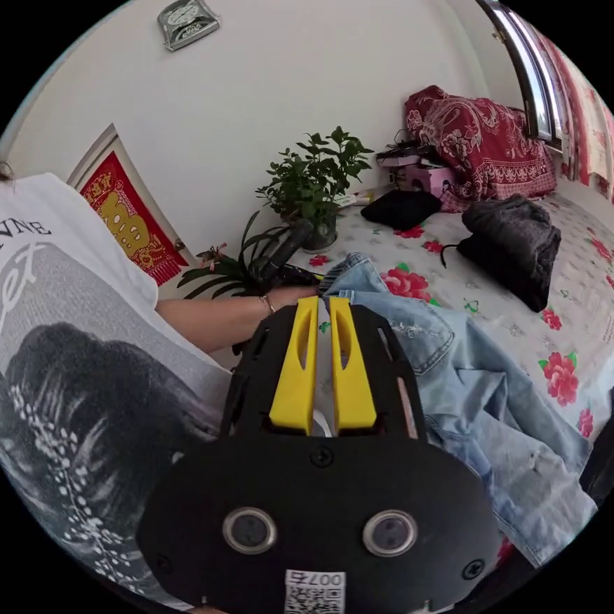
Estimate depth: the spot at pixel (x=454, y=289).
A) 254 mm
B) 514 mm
B)
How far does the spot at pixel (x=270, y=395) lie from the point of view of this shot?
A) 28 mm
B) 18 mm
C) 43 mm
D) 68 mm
D)
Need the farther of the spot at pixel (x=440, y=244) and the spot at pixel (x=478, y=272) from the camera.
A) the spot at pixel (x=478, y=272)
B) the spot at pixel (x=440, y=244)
B)
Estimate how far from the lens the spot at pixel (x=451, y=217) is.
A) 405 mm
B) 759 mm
B)
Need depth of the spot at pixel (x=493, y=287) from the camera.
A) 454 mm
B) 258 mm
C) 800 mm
A)
